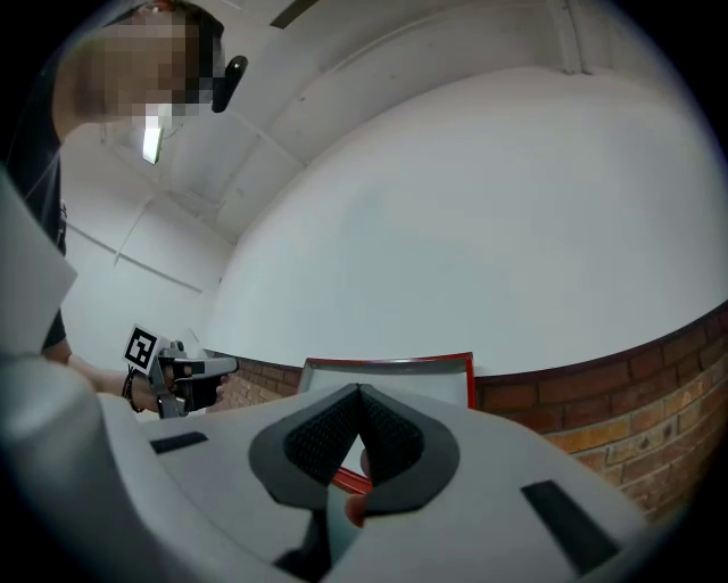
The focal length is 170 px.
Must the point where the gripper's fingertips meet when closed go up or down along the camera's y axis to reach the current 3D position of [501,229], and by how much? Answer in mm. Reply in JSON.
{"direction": "up", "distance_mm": 175}

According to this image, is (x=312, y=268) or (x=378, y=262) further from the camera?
(x=312, y=268)

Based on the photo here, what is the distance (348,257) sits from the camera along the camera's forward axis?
19.15 inches

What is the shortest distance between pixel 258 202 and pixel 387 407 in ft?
7.87

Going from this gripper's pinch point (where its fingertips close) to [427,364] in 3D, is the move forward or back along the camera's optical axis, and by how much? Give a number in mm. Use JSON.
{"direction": "forward", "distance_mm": 153}

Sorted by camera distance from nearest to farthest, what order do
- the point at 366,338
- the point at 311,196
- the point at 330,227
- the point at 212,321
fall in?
the point at 366,338 < the point at 330,227 < the point at 311,196 < the point at 212,321

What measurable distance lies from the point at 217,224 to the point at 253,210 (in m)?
0.79

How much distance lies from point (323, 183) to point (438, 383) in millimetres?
1064

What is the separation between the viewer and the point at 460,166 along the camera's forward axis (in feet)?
1.22

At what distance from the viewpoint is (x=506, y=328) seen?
21.4cm

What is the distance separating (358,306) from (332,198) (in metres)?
0.58

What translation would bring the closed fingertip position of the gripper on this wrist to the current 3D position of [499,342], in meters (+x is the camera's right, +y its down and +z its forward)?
(0.211, 0.020, 0.107)

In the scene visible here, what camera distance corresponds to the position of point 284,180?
59.82 inches

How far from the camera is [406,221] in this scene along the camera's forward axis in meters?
0.41

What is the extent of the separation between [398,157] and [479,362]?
2.321 feet

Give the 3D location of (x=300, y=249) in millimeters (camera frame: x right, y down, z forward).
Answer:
(-269, -186, 700)

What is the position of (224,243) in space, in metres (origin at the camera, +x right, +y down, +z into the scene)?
(-2.122, -0.768, 2.152)

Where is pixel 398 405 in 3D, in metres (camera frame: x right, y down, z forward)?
(0.017, 0.056, 0.076)

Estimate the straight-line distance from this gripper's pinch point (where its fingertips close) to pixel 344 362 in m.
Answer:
0.25

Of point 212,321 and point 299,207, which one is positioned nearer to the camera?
point 299,207

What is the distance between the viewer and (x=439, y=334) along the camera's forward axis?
273mm

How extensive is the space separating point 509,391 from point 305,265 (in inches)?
27.53

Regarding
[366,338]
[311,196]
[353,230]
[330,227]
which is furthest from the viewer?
[311,196]

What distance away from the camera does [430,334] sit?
0.28 metres

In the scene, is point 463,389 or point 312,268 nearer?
point 463,389

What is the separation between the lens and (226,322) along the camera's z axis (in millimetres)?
1076

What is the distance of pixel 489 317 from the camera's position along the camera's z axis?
0.773 feet
